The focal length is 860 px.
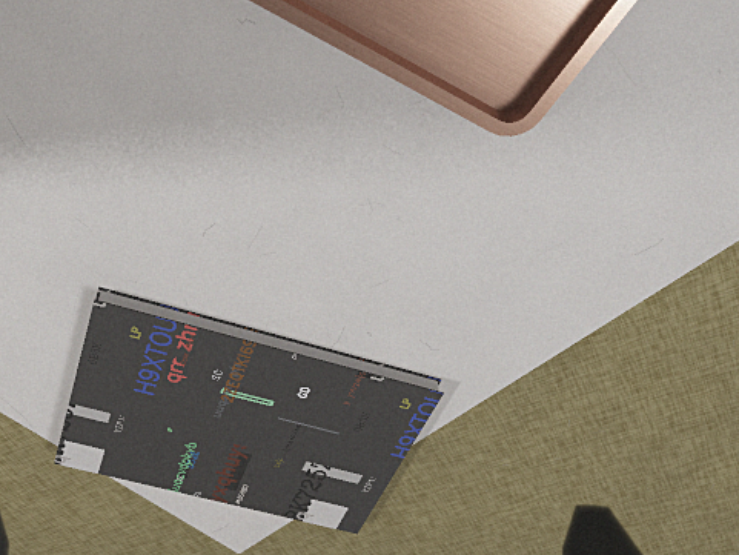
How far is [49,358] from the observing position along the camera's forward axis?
489 mm

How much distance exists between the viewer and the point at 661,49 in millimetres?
396

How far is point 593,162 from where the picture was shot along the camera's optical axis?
42.9 centimetres

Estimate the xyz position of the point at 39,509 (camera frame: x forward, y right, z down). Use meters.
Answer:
(0.570, -0.225, 0.158)

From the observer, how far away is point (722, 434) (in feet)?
1.80

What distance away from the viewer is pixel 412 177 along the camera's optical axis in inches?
16.87

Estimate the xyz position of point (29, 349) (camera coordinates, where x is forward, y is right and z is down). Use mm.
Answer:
(484, -196, 42)

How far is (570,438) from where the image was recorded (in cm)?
54.6

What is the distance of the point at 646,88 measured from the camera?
0.41 meters

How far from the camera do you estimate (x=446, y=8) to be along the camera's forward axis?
37.6 cm

